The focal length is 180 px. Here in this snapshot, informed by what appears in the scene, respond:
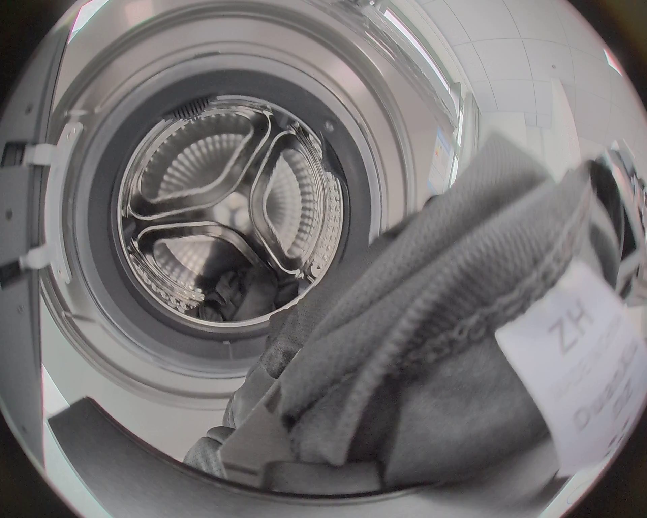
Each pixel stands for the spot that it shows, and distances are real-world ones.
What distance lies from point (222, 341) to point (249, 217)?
11.35 inches

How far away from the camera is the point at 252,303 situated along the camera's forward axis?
0.949 feet

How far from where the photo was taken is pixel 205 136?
297mm

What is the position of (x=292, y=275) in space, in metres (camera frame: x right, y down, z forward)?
(-0.090, 0.049, 0.510)

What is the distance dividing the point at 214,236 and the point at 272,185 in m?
0.186

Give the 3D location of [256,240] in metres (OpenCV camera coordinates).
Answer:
(-0.166, -0.045, 0.421)

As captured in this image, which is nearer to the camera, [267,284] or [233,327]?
[233,327]

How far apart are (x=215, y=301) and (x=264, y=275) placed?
4.44 inches

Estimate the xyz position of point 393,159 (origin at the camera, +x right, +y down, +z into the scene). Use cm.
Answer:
(9.0, -12.8, 19.8)

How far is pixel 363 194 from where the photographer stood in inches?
8.05

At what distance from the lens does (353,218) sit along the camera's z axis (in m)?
0.238

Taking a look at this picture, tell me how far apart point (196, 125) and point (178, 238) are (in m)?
0.263

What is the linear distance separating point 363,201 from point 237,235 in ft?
1.020

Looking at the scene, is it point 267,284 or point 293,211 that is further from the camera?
point 293,211

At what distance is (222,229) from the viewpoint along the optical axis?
14.55 inches

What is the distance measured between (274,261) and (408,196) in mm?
364

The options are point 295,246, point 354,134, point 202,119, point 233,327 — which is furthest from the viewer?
point 295,246

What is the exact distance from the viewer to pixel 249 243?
413 mm

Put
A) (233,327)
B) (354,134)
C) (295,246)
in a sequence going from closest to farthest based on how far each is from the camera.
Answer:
(354,134) → (233,327) → (295,246)

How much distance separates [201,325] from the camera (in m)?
0.197

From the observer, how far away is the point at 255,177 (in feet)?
1.214

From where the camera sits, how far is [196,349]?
6.18 inches

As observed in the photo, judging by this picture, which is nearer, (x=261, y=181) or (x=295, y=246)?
(x=261, y=181)
